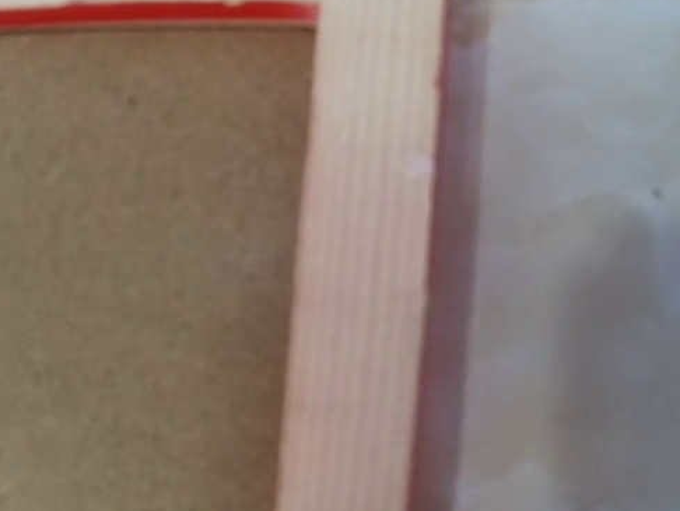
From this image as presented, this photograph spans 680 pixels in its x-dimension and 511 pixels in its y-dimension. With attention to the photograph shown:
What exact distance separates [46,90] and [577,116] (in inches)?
3.25

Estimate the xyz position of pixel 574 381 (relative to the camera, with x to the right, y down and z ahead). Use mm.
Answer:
(34, 18, 99)

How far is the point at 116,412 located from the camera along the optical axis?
0.101 m

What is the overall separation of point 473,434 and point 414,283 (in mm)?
29

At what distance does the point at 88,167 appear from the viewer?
10.6 cm

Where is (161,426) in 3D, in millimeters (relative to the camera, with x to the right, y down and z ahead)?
(-26, 25, 100)

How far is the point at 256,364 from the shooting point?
9.9 centimetres

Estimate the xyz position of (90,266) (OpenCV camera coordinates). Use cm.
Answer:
(-3.7, 0.2, 10.3)

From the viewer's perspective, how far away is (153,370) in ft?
0.332

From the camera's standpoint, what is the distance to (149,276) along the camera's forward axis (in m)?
0.102

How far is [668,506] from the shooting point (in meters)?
0.094

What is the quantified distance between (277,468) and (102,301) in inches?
1.39

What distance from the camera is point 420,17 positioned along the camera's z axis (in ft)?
0.290

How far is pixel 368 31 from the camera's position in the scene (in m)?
0.090

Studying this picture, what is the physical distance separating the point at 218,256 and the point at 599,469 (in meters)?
0.063

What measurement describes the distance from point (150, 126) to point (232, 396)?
4.2cm

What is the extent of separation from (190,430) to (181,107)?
4.7 cm

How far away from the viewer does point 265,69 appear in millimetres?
103
